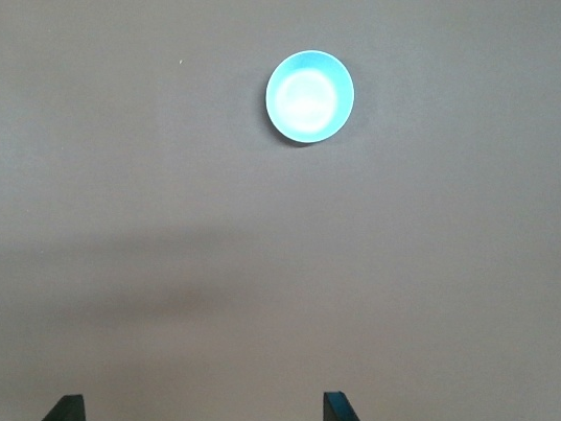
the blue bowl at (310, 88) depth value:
0.583 m
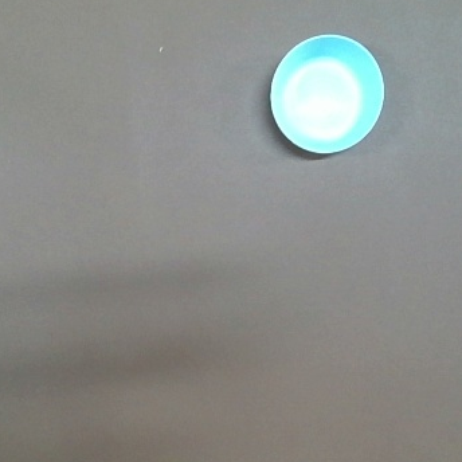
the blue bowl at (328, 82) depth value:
0.582 m
